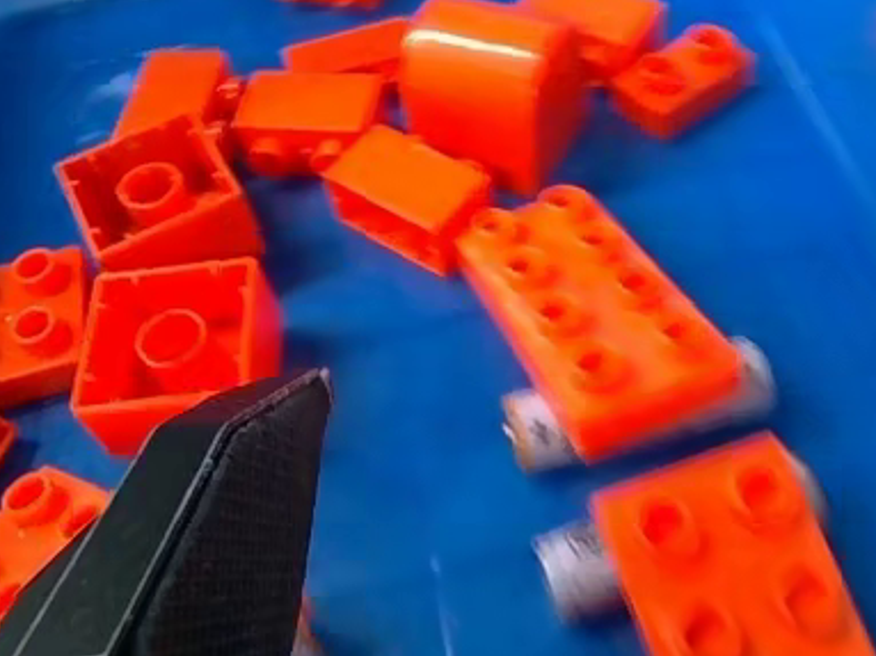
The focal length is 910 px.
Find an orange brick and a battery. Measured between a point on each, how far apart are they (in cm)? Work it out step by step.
Orange brick: pixel (620, 353), depth ≈ 15.0 cm
Battery: pixel (540, 444), depth ≈ 15.7 cm
Gap across the image ≈ 2.1 cm
Depth gap = 15.7 − 15.0 = 0.7 cm
Straight-line distance = √(gap across the image² + depth gap²) = √(2.1² + 0.7²) = 2.2 cm
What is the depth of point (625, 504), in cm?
13.7
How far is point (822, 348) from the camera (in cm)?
17.4
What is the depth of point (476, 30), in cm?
18.8
